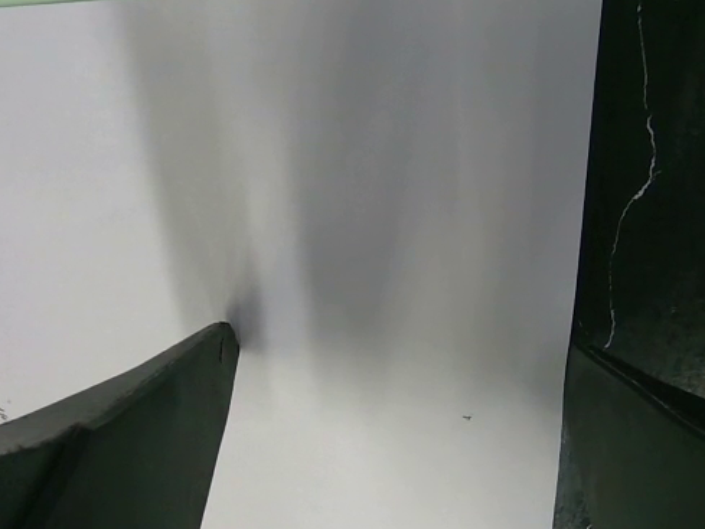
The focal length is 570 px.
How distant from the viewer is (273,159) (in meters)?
0.138

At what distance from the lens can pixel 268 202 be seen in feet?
0.470

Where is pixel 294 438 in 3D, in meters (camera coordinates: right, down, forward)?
(-0.017, 0.053, 0.173)

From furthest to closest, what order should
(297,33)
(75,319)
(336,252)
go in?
(75,319)
(336,252)
(297,33)

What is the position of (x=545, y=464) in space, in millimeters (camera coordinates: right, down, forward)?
(58, 60, 164)

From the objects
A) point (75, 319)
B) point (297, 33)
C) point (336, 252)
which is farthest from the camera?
point (75, 319)

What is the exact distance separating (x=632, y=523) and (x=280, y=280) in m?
0.099

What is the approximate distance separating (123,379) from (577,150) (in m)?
0.104

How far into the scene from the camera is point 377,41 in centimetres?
12.1

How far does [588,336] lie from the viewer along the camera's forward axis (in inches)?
5.60

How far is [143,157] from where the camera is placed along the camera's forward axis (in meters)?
0.145

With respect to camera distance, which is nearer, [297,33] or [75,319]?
[297,33]

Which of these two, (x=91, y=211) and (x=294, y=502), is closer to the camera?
(x=91, y=211)

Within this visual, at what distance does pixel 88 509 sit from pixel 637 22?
12.6 centimetres

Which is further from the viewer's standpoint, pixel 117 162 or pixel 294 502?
pixel 294 502

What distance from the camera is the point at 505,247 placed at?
0.448 feet

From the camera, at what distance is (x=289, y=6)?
0.122 metres

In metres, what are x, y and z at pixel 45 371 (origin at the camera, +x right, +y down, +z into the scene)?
(-0.098, 0.034, 0.188)

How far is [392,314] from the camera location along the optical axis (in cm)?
15.1

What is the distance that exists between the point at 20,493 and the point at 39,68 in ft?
0.360

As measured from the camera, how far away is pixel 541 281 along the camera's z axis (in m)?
0.138

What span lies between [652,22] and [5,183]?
0.162 meters

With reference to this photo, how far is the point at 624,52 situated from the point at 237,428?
146 millimetres
